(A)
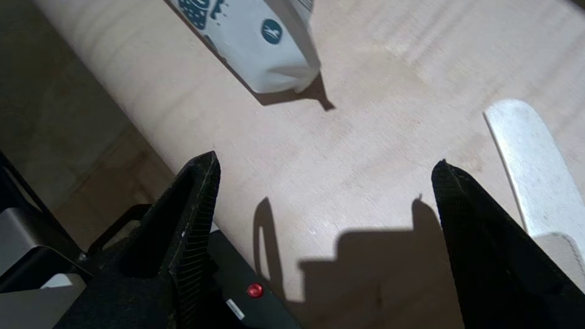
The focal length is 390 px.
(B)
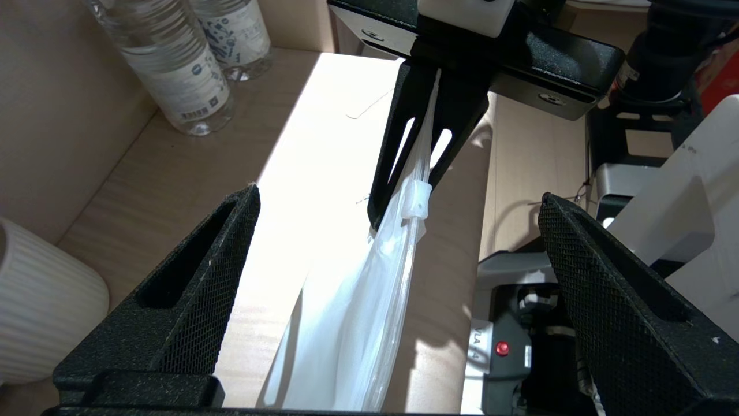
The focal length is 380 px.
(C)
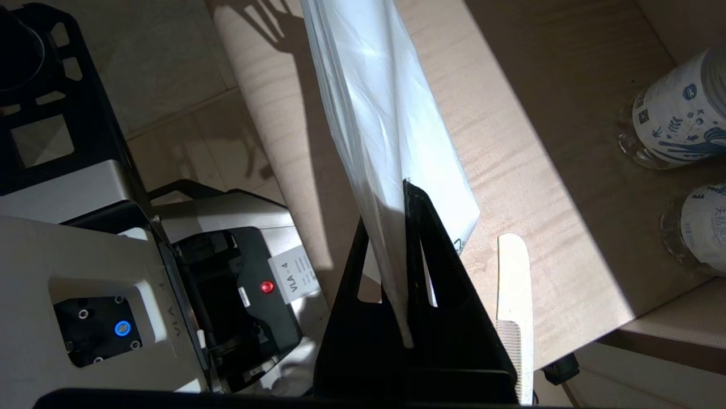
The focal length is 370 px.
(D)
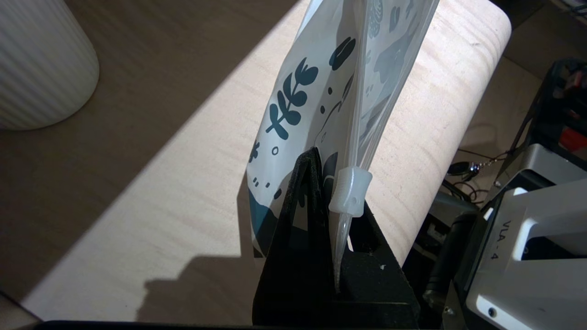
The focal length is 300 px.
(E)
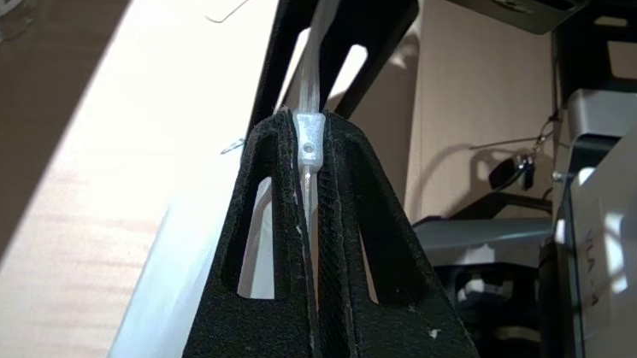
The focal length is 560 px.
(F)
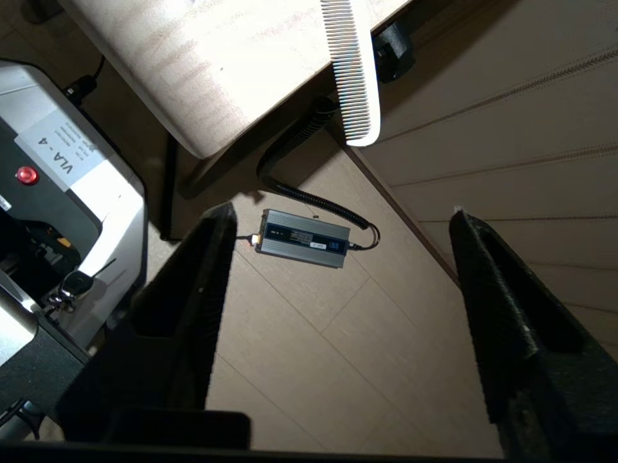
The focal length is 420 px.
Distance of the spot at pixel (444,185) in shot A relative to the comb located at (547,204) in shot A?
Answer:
0.093 m
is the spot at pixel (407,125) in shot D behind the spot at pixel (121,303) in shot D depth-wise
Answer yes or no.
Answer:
yes
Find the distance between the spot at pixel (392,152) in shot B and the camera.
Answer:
Somewhere near 0.182 m.
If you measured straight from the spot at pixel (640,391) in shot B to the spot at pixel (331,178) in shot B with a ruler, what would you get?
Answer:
About 0.306 m.
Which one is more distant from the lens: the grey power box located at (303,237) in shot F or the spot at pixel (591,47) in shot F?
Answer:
The grey power box located at (303,237) in shot F lies farther out.
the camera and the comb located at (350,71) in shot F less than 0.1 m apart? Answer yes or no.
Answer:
no
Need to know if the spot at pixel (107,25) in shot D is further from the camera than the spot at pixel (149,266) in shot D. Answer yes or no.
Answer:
yes
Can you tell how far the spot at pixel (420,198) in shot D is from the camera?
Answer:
Estimated at 0.255 m.
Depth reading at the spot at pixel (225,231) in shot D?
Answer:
0.211 m.
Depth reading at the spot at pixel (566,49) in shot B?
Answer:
Depth: 0.159 m.
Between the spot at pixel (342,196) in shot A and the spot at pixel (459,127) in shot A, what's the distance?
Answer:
About 0.066 m apart.
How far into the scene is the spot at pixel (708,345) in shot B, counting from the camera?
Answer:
0.069 m or so.
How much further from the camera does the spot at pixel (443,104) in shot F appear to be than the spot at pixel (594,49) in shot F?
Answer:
Just about 0.239 m.
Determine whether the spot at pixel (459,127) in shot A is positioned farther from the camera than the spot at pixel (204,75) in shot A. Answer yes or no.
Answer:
no
